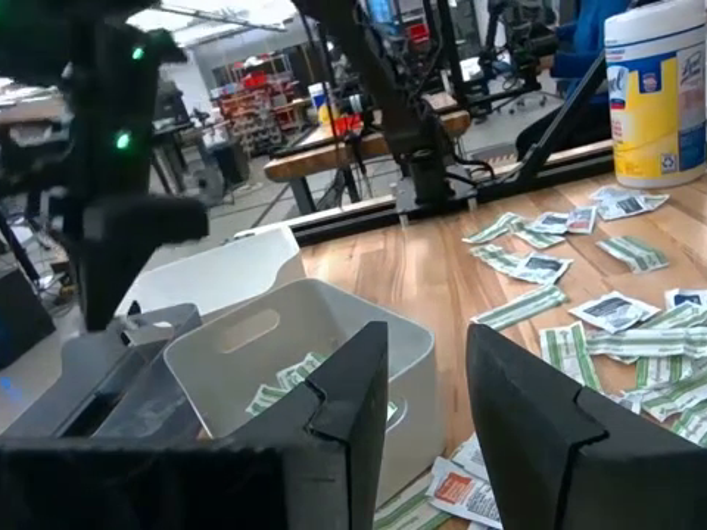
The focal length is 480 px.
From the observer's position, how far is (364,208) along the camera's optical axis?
0.848m

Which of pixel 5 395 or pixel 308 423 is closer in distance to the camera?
pixel 308 423

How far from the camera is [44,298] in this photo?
3.691m

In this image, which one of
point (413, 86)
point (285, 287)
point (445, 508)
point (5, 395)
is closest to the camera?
point (445, 508)

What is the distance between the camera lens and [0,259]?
12.234 ft

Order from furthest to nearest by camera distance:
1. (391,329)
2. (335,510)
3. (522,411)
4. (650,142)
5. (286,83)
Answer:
(286,83) → (650,142) → (391,329) → (522,411) → (335,510)

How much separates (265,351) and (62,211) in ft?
0.620

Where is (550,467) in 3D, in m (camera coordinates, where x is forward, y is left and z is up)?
(0.064, -0.027, -0.028)

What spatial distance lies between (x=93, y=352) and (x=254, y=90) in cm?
458.9

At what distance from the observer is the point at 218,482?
0.035 m

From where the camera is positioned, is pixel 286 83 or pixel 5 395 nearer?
pixel 5 395

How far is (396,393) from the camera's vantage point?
27.2 centimetres

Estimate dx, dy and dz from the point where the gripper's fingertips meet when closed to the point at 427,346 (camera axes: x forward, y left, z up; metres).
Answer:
(0.187, -0.028, -0.031)

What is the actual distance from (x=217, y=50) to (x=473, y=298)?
4.732 metres

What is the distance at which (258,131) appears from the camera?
4.759 m

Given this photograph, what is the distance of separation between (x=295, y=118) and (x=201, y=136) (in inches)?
36.27

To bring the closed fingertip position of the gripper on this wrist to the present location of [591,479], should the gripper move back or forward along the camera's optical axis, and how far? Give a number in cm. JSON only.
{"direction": "back", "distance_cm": 5.4}

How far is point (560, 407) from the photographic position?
66mm

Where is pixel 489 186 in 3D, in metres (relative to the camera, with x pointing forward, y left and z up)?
(0.756, -0.220, 0.127)

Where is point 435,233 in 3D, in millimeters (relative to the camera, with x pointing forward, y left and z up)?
(695, -121, 46)

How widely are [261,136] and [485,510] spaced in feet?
15.827

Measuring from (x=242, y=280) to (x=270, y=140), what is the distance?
14.614 feet

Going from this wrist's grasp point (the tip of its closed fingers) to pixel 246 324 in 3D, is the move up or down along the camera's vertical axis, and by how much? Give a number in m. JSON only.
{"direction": "down", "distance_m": 0.031}

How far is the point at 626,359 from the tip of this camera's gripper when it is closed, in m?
0.292

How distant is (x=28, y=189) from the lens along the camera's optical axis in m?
0.303

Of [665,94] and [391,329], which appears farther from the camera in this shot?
[665,94]

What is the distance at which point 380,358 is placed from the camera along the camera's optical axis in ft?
0.282
